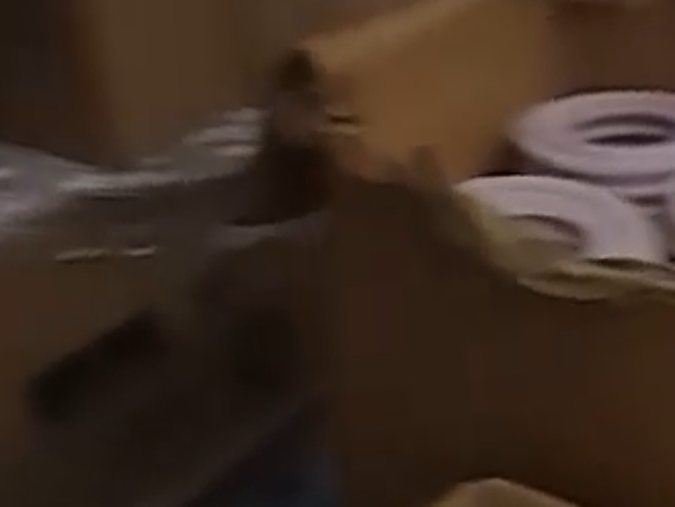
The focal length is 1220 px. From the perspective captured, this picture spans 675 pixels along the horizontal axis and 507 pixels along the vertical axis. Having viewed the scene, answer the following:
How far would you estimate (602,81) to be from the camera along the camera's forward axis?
3.775ft

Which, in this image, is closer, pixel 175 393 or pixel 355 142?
pixel 355 142

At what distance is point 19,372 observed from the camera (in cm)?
138.4

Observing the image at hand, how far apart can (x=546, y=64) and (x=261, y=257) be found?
416mm

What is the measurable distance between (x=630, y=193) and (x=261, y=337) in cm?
59.1

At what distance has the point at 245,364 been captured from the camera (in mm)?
1496

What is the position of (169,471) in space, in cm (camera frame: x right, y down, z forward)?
(-19.0, 25.8, 153.9)

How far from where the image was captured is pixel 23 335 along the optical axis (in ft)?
4.468

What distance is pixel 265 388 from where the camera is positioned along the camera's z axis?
1511 millimetres

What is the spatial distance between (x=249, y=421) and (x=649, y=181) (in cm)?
69.0

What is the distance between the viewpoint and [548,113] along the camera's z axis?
114.3 centimetres

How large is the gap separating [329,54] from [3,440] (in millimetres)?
662

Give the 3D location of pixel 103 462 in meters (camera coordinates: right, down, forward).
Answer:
(-0.255, 0.239, 1.495)

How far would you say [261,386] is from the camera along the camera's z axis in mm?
1510

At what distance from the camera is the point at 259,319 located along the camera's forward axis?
1.452 m

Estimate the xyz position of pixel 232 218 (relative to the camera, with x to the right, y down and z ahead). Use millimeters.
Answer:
(-104, -37, 1359)

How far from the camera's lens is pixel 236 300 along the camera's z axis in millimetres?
1440

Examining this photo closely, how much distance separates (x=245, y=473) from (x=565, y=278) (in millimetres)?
920

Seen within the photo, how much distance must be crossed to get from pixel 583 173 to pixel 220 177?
0.466 m
